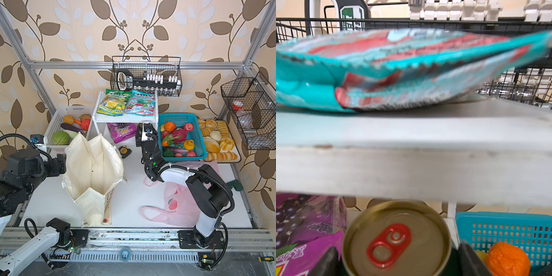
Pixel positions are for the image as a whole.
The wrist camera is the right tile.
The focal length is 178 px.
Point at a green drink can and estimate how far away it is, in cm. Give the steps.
Position in the image: (396, 248)
Endpoints: (342, 259), (458, 259)
Size in the image = 458 − 342 = 116 px
Real size ≈ 5.4 cm
Depth = focal length × real size / size in the image = 178 × 5.4 / 116 = 8.3 cm
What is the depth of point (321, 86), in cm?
6.1
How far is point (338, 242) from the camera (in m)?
0.14
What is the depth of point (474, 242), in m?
0.37
